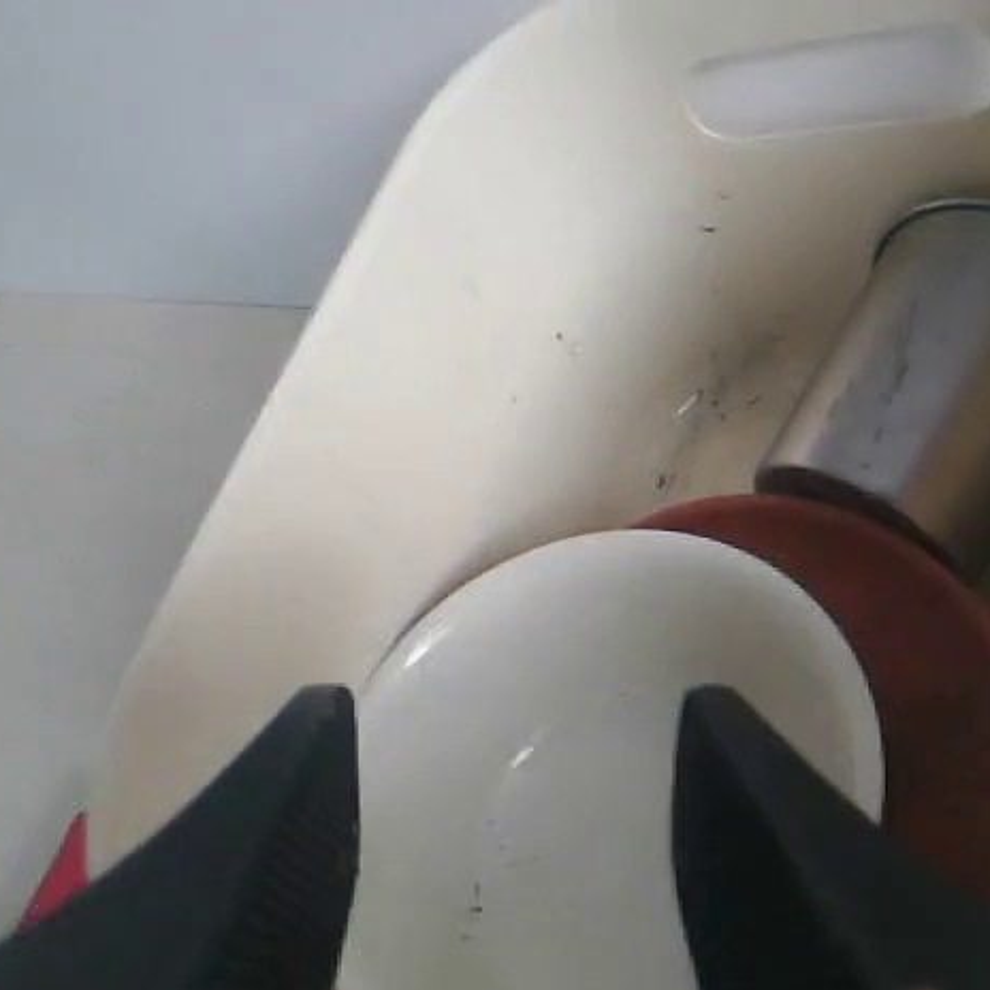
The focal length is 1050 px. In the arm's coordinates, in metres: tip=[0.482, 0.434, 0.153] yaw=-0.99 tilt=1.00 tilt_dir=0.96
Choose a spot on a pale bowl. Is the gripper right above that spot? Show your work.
Pale bowl: at (643, 617)
Going straight down, the gripper lands at: (873, 947)
Error right in the image ≈ -0.031 m
Error up in the image ≈ 0.069 m
Image right, in the arm's axes = (cos(yaw), sin(yaw)) = (cos(-0.99), sin(-0.99)) = (0.549, -0.836)
Image up, in the arm's axes = (-sin(yaw), cos(yaw)) = (0.836, 0.549)
Move = error right * image right + error up * image up = -0.031 * (0.549, -0.836) + 0.069 * (0.836, 0.549) = (0.041, 0.064) m
New position = tip + move = (0.482, 0.434) + (0.041, 0.064) = (0.523, 0.498) m
Length of the move = sqrt(0.041^2 + 0.064^2) = 0.076 m
Lined up (within 0.02 m)? 0.076 >= 0.02, so no
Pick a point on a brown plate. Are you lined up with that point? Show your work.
Brown plate: at (965, 664)
Going straight down, the gripper lands at: (873, 947)
Error right in the image ≈ 0.038 m
Error up in the image ≈ 0.048 m
Image right, in the arm's axes = (cos(yaw), sin(yaw)) = (cos(-0.99), sin(-0.99)) = (0.549, -0.836)
Image up, in the arm's axes = (-sin(yaw), cos(yaw)) = (0.836, 0.549)
Move = error right * image right + error up * image up = 0.038 * (0.549, -0.836) + 0.048 * (0.836, 0.549) = (0.061, -0.005) m
New position = tip + move = (0.482, 0.434) + (0.061, -0.005) = (0.543, 0.429) m
Length of the move = sqrt(0.061^2 + (-0.005)^2) = 0.061 m
Lined up (within 0.02 m)? 0.061 >= 0.02, so no
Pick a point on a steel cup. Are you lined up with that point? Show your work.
Steel cup: at (965, 374)
Going straight down, the gripper lands at: (873, 947)
Error right in the image ≈ 0.053 m
Error up in the image ≈ 0.121 m
Image right, in the arm's axes = (cos(yaw), sin(yaw)) = (cos(-0.99), sin(-0.99)) = (0.549, -0.836)
Image up, in the arm's axes = (-sin(yaw), cos(yaw)) = (0.836, 0.549)
Move = error right * image right + error up * image up = 0.053 * (0.549, -0.836) + 0.121 * (0.836, 0.549) = (0.130, 0.022) m
New position = tip + move = (0.482, 0.434) + (0.130, 0.022) = (0.612, 0.456) m
Length of the move = sqrt(0.130^2 + 0.022^2) = 0.132 m
Lined up (within 0.02 m)? 0.132 >= 0.02, so no
